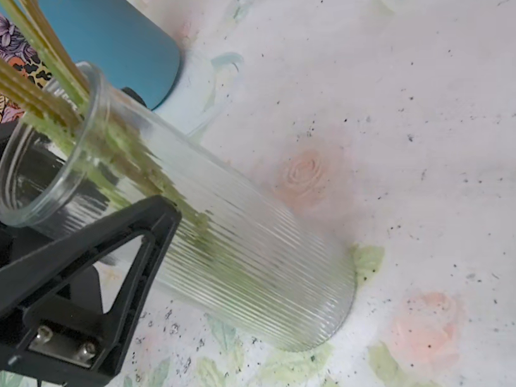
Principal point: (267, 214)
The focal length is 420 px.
Could you estimate the x, y, z coordinates of the blue tube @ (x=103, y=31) relative to the camera? I'd like them in metres, and the axes are x forward, y left, z up.
Answer: 0.432, 0.162, 0.189
Relative to the camera, what is the 3D location of the pink bloom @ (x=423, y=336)? Give three values in metres along the axes x forward, y left, z up.
Answer: 0.253, -0.096, -0.059
